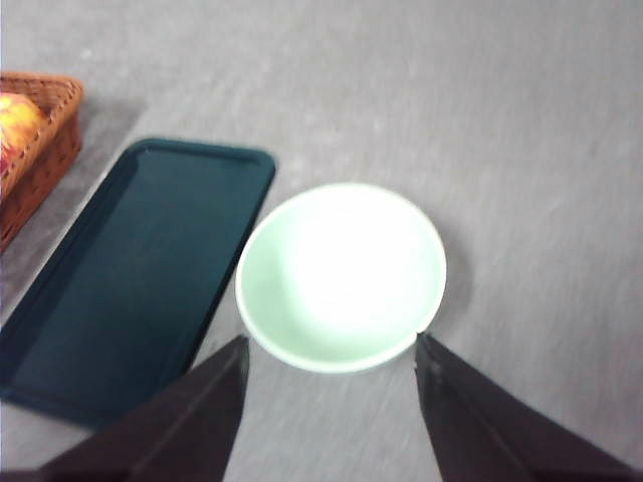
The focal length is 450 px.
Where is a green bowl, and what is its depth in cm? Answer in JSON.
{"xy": [343, 270], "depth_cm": 35.5}
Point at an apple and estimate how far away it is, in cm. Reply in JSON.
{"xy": [21, 115], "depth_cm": 40.8}
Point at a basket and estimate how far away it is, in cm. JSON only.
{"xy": [32, 176], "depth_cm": 39.6}
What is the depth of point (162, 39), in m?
0.571
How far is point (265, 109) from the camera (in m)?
0.468
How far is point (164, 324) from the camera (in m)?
0.343
